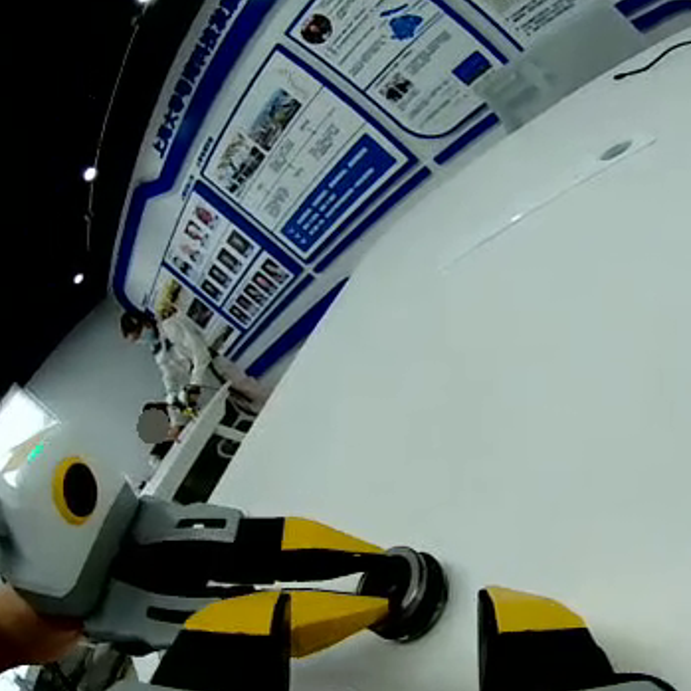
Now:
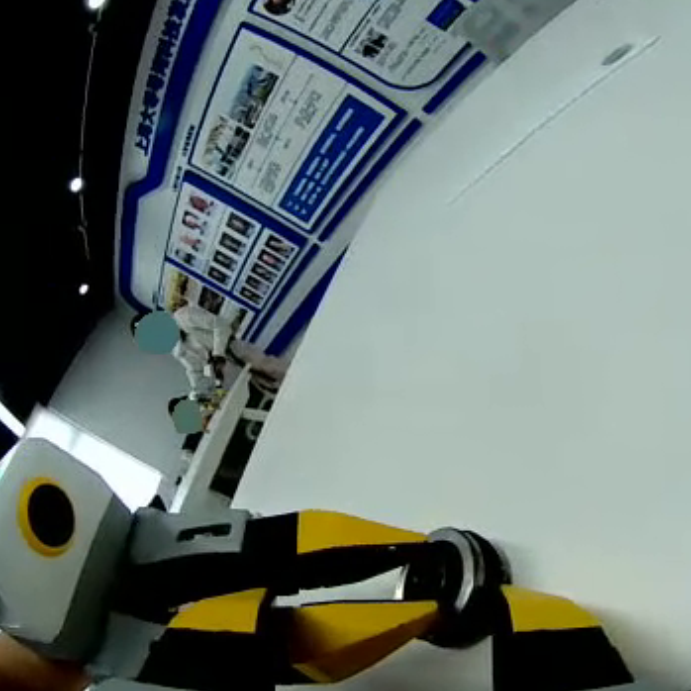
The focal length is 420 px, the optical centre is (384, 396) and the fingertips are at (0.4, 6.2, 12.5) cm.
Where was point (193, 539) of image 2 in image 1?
[191, 527]
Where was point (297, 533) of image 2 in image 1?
[283, 534]
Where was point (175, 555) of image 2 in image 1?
[174, 538]
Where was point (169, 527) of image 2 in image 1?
[170, 515]
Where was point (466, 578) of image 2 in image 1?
[412, 585]
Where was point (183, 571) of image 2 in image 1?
[180, 552]
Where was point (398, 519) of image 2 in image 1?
[363, 536]
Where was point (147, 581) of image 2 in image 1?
[147, 557]
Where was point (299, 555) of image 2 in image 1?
[282, 551]
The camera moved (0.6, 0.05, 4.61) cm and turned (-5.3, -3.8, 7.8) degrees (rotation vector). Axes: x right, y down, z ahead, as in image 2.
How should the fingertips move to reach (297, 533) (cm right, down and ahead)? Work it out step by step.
Match in image 1: (283, 534)
Lens distortion: small
Without the rotation = (283, 534) rotated by (5.3, 3.8, -7.8) degrees = (330, 501)
Shift in x = 330 − 297 = 33 px
Pixels from centre = 330 − 384 = -54 px
Depth = (focal length × move right − pixels from centre × move ahead) ÷ shift = (420 × 0.6 − (-54) × 4.61) ÷ 33 = (252 − (-248.94)) ÷ 33 = 500.94 ÷ 33 = 15.2 cm
Right of the camera ≈ -3.3 cm
Down from the camera ≈ 5.2 cm
From the fingertips = (right, down, depth) − fingertips = (-3.3, 5.2, 15.2) − (0.4, 6.2, 12.5) = (-3.7, -1.0, 2.7) cm
Would closing now pinch that exact spot? no
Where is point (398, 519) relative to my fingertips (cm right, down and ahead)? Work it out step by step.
Match in image 1: (363, 536)
Lens distortion: too large to triangulate
Depth ≈ 21.0 cm
Right of the camera ≈ 0.8 cm
Down from the camera ≈ 6.3 cm
From the fingertips = (right, down, depth) − fingertips = (0.8, 6.3, 21.0) − (0.4, 6.2, 12.5) = (0.4, 0.1, 8.5) cm
Would closing now pinch that exact spot? no
